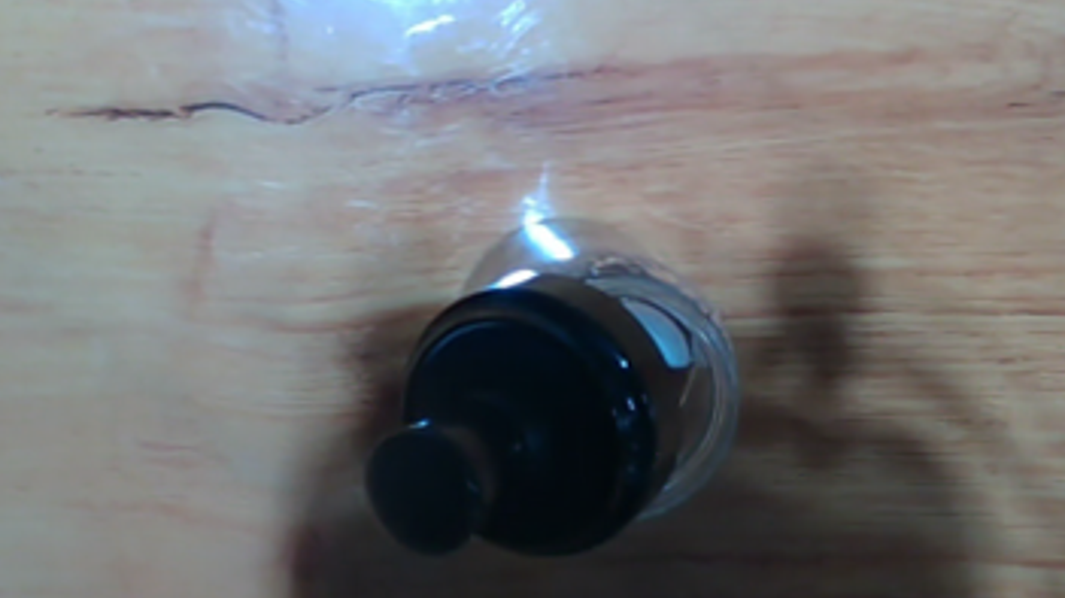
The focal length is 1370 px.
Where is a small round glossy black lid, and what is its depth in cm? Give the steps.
Position in the image: (526, 453)
Opposite edges: (406, 411), (676, 419)
Apparent size = sqrt((676 - 406)^2 + (419 - 411)^2) = 270 px
Actual size ≈ 6.0 cm
Distance from the camera = focal length * actual size / apparent size = 1370 * 6.0 / 270 = 30.4 cm
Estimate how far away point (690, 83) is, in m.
0.405
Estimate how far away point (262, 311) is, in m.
0.422
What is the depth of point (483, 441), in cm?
28.8
